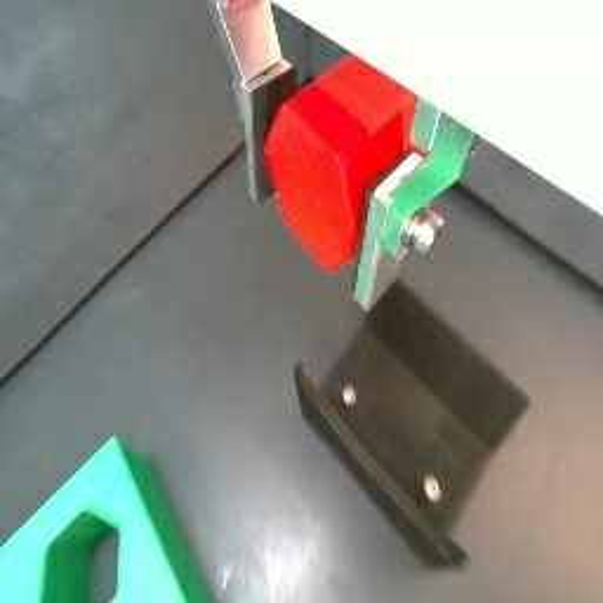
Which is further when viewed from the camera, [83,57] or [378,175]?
[83,57]

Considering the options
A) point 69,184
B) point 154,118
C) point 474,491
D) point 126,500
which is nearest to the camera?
point 126,500

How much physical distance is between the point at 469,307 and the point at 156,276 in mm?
289

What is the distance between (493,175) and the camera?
1.103ft

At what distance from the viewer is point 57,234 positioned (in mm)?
332

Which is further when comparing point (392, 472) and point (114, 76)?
point (114, 76)

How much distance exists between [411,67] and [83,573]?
308 mm

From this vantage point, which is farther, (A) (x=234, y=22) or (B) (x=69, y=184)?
(B) (x=69, y=184)

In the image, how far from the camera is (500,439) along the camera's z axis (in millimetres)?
259

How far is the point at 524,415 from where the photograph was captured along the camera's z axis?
278 millimetres

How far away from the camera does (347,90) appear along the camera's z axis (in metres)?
0.127

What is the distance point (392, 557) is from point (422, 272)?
0.179 metres

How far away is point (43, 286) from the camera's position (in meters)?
0.331

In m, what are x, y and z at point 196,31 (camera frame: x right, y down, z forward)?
(-0.098, -0.206, 0.369)

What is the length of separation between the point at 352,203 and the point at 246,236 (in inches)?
10.13

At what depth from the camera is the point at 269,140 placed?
0.141 metres

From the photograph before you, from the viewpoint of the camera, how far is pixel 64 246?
33.5cm

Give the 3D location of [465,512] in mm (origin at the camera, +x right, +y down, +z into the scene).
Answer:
(120, 110, 258)

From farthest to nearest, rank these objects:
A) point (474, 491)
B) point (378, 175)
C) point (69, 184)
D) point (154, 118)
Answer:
point (154, 118)
point (69, 184)
point (474, 491)
point (378, 175)

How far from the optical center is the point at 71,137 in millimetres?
329

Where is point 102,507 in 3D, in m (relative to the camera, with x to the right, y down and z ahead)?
(-0.123, 0.098, 0.234)

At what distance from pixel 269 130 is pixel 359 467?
0.548 feet

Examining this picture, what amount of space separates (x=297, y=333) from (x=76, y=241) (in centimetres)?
21.5
